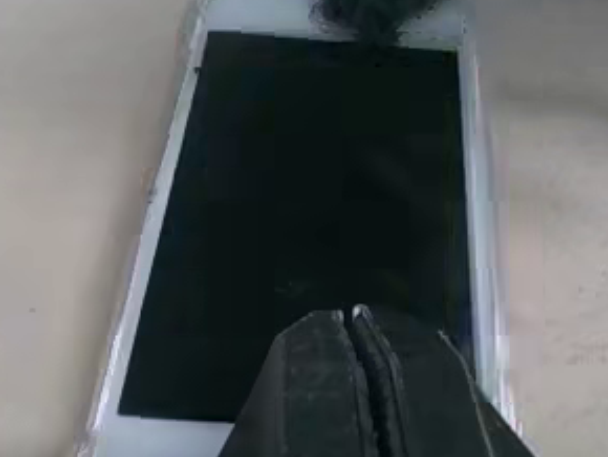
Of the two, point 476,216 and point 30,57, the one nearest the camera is point 476,216.
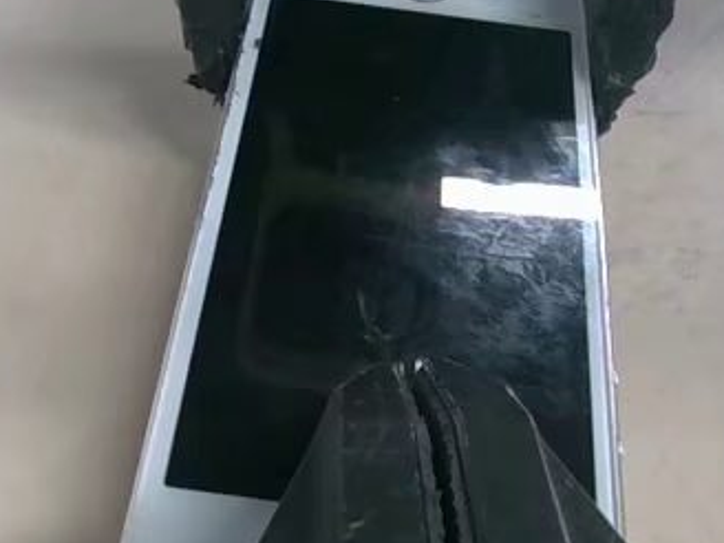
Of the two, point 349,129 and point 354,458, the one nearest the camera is point 354,458.
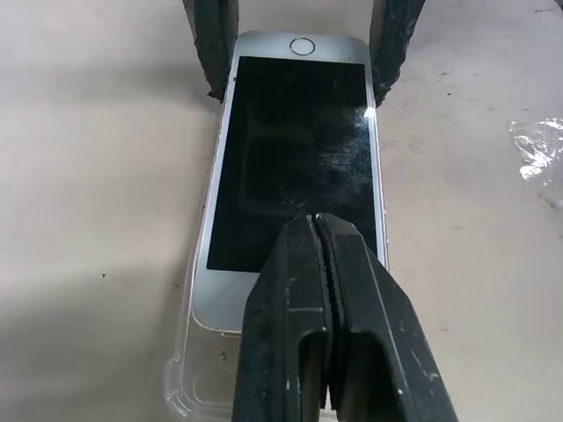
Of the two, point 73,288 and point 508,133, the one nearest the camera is point 73,288.
